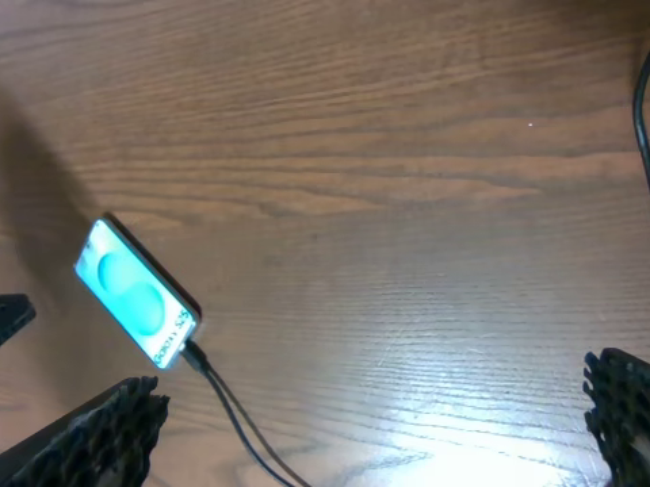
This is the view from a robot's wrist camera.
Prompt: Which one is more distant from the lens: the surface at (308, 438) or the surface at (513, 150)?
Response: My answer is the surface at (308, 438).

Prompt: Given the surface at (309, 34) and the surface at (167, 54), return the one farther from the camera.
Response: The surface at (167, 54), I'd say.

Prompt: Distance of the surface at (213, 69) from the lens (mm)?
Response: Close to 370 millimeters.

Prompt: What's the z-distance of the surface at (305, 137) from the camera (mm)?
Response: Approximately 336 millimeters.

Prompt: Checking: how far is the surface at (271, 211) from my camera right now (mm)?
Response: About 352 millimeters from the camera.

